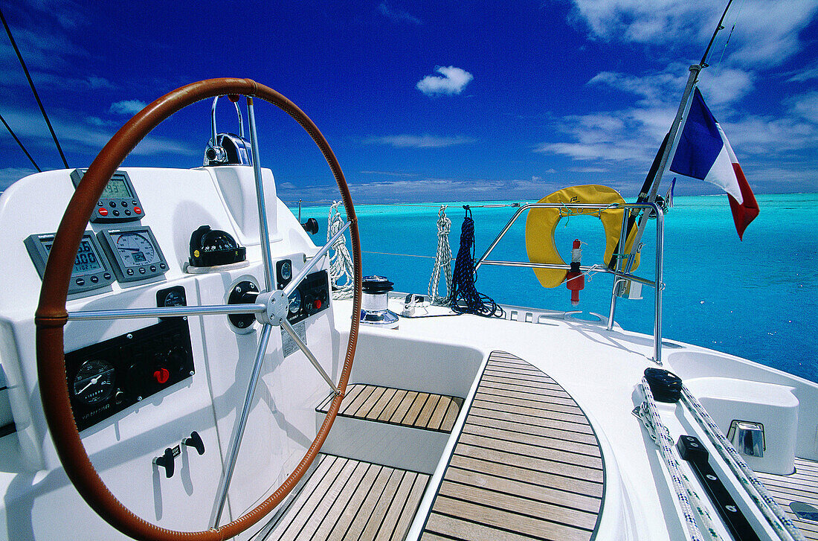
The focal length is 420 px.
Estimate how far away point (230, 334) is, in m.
1.084
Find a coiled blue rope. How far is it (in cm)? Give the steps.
Pixel: (467, 277)
Endpoints: (465, 207), (475, 314)
Apparent size = √((475 − 465)² + (314 − 207)²) = 107 px
Real size ≈ 62.5 cm
Depth = focal length × real size / apparent size = 420 × 62.5 / 107 = 245.3 cm
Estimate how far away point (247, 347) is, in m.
1.131
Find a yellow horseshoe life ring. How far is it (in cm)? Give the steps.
Pixel: (553, 216)
Endpoints: (529, 253), (623, 199)
Apparent size = √((623 − 529)² + (253 − 199)²) = 108 px
Real size ≈ 64.4 cm
Depth = focal length × real size / apparent size = 420 × 64.4 / 108 = 250.4 cm
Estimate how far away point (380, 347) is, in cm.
182.5
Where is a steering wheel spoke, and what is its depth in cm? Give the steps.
Pixel: (164, 312)
Endpoints: (68, 317), (266, 306)
Apparent size = √((266 − 68)² + (317 − 306)²) = 198 px
Real size ≈ 35.1 cm
Depth = focal length × real size / apparent size = 420 × 35.1 / 198 = 74.5 cm
